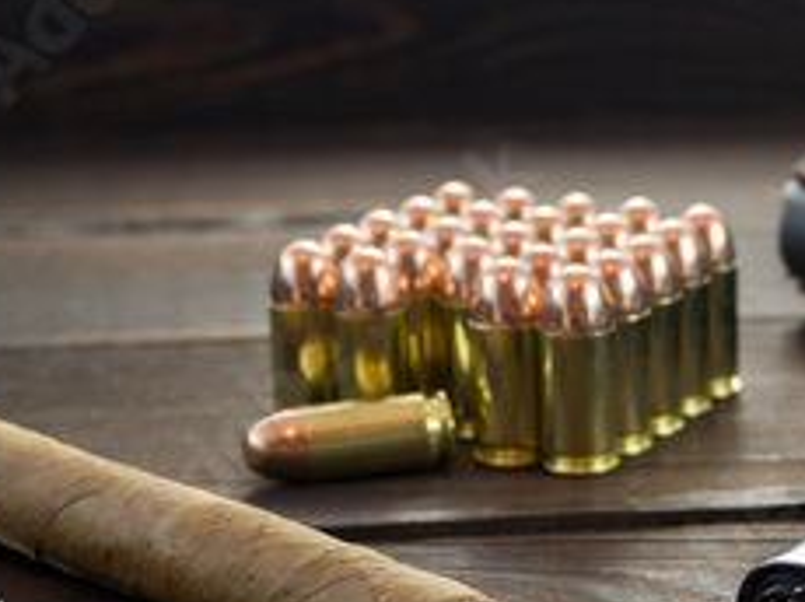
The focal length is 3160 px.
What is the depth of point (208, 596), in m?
0.429
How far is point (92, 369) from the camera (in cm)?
54.0
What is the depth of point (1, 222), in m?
0.626
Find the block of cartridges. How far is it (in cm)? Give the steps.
Pixel: (512, 323)
Edge pixels: (271, 320), (733, 327)
Apparent size = sqrt((733 - 271)^2 + (327 - 320)^2) = 462 px
Actual size ≈ 7.4 cm
Distance = focal length * actual size / apparent size = 3160 * 7.4 / 462 = 50.6 cm
